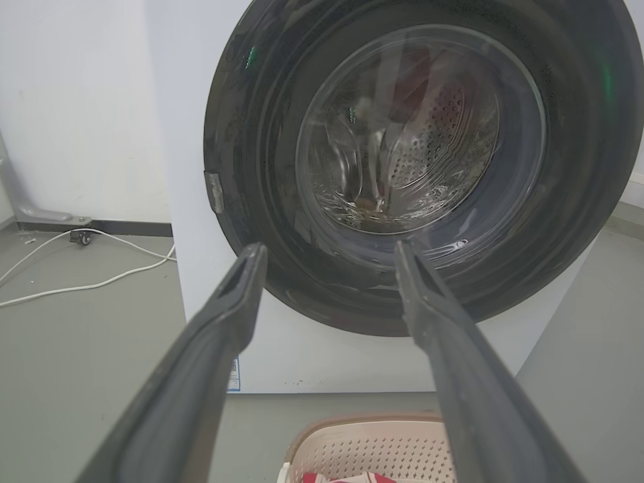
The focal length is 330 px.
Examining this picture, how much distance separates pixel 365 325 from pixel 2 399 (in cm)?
70.5

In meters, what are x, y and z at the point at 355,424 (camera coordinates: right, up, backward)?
(0.049, -0.264, -0.475)

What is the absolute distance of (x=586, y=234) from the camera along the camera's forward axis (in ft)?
1.352

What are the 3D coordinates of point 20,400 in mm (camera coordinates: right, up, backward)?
(-572, -302, -625)

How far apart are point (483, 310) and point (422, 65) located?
352 mm

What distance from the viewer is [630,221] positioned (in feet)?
4.328

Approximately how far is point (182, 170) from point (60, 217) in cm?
93.8

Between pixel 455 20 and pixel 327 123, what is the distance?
0.177 meters

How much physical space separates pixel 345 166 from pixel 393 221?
0.374 ft

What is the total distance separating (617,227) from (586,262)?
43.4cm

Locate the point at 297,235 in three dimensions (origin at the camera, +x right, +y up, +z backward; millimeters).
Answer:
(-32, 9, -441)

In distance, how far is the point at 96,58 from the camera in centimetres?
82.3

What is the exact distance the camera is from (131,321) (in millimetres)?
814

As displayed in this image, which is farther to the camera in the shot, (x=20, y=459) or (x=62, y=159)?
(x=62, y=159)

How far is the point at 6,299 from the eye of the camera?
845 mm

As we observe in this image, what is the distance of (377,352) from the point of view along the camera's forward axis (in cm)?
58.5

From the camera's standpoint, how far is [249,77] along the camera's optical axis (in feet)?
1.088

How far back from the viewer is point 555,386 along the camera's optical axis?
700mm

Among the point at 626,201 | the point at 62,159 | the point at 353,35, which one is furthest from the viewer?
the point at 626,201

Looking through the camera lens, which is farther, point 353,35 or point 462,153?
point 462,153

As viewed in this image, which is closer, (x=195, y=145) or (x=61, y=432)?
(x=195, y=145)

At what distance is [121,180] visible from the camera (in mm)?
1031

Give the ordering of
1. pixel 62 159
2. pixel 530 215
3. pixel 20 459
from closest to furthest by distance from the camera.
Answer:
pixel 530 215 < pixel 20 459 < pixel 62 159
